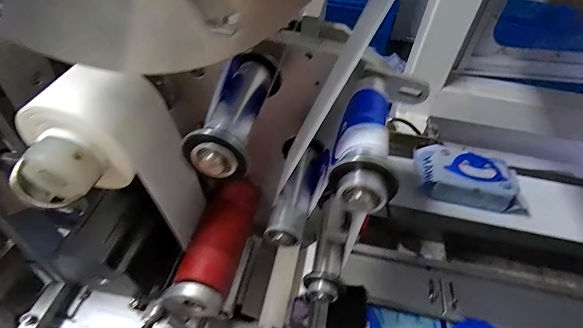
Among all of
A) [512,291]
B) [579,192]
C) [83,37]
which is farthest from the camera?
[579,192]

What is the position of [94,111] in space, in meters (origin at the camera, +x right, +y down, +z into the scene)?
(-0.155, -0.041, 0.269)

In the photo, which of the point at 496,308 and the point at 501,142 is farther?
the point at 501,142

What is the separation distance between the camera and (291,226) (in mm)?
269

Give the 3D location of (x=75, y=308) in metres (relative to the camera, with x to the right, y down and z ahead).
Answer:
(-0.311, 0.209, 0.493)

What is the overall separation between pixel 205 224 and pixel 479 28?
2.890 feet

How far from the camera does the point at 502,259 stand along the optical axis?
27.73 inches

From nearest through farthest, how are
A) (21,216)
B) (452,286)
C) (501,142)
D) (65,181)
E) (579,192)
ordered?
(65,181) → (21,216) → (452,286) → (579,192) → (501,142)

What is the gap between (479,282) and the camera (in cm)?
68.6

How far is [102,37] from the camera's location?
0.403 metres

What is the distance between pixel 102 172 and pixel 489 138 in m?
1.211

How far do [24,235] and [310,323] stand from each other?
0.386 metres

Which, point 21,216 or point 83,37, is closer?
point 83,37

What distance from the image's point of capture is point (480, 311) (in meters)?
0.672

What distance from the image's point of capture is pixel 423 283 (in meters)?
0.556

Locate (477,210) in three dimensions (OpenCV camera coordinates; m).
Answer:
(0.379, 0.094, 0.698)

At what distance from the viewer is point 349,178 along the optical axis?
0.207m

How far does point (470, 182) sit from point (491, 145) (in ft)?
1.991

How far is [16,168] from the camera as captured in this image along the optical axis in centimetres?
24.8

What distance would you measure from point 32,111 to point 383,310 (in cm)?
50.4

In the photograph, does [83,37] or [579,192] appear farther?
[579,192]

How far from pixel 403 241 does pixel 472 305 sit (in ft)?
0.574

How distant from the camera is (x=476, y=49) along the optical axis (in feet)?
3.062
